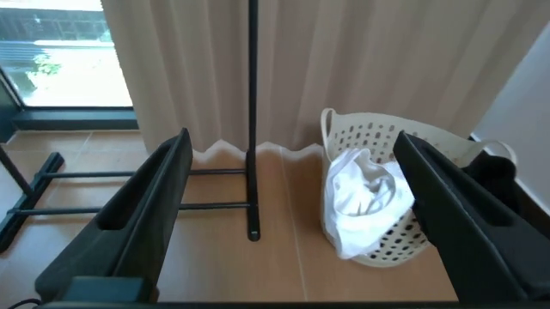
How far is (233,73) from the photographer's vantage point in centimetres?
95.5

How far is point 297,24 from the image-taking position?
0.876 m

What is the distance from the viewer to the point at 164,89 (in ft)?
3.192

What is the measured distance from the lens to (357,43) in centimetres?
91.0

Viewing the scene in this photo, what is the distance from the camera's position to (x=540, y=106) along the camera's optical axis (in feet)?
3.043

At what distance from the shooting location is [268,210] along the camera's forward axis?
0.968m

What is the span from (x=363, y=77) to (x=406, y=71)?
6.80 inches

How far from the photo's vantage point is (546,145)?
35.96 inches

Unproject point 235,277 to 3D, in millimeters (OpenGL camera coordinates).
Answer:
(-107, -350, -778)

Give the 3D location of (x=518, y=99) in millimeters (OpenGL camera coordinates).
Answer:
(897, 198, -998)

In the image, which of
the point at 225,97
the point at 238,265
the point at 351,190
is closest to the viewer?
the point at 351,190

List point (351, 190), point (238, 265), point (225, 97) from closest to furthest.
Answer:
point (351, 190) → point (238, 265) → point (225, 97)

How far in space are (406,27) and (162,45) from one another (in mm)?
798

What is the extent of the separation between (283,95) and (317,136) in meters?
0.243

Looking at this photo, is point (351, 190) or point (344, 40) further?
point (344, 40)

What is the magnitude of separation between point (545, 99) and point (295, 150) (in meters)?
0.877

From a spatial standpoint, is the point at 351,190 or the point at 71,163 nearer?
the point at 351,190

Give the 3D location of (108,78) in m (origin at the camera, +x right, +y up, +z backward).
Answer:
(-0.709, 0.325, -1.175)

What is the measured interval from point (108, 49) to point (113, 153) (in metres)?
0.420

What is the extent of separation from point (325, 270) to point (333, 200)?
1.052 ft

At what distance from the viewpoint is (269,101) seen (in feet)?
3.535

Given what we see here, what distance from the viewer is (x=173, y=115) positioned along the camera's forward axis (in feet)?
3.429
